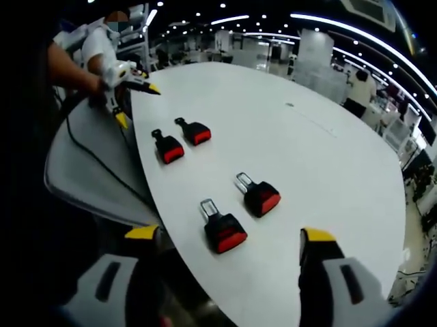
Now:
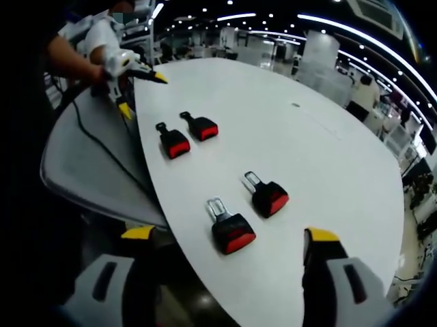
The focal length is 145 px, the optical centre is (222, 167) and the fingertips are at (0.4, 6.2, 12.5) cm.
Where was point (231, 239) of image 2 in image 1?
[223, 238]
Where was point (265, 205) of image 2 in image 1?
[257, 205]
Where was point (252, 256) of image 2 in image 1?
[245, 255]
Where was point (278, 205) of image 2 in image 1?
[270, 204]
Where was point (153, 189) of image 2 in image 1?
[150, 193]
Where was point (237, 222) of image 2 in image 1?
[228, 222]
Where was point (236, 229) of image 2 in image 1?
[227, 229]
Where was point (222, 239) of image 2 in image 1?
[214, 238]
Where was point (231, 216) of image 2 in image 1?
[223, 216]
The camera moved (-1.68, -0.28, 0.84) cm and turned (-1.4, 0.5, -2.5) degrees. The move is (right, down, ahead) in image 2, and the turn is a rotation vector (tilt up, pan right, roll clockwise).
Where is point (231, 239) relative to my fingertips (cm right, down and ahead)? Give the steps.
In image 1: (223, 238)
Lens distortion: too large to triangulate
Estimated depth: about 17.1 cm
Right of the camera: about 1.1 cm
Down from the camera: about 9.2 cm
Offset = (right, down, depth) - fingertips = (1.1, 9.2, 17.1) - (0.4, 6.2, 12.5) = (0.7, 3.0, 4.6) cm
If I closed now, would that point be between the fingertips? no
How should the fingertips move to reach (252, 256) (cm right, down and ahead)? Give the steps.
In image 1: (245, 255)
Lens distortion: too large to triangulate
Estimated depth: about 17.9 cm
Right of the camera: about 4.2 cm
Down from the camera: about 12.9 cm
Offset = (right, down, depth) - fingertips = (4.2, 12.9, 17.9) - (0.4, 6.2, 12.5) = (3.8, 6.7, 5.4) cm
If I closed now, would that point be between the fingertips? no
